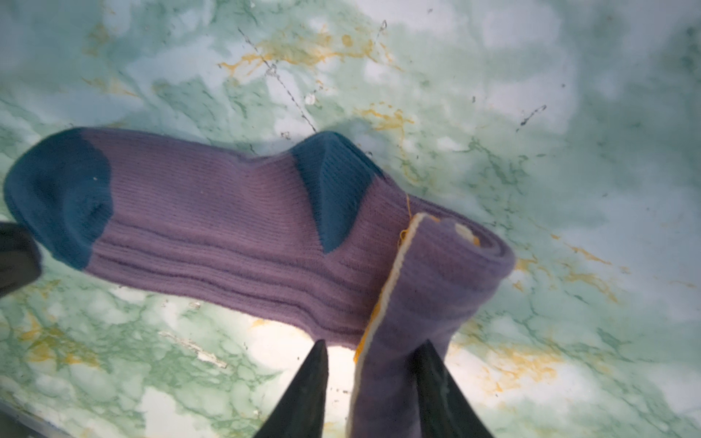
> Kindly provide the distance between the point at (399,142) and the point at (602,169). (in centimeters)
8.9 cm.
> Kindly provide the distance between the point at (348,126) and the point at (118,391). (in centimeters)
21.4 cm.
> Kindly provide the distance between the point at (337,279) and the point at (281,381). (in centimeters)
7.4 cm.
> what is distance of the point at (118,391) to the camera
(in centimeters)
15.7 cm.
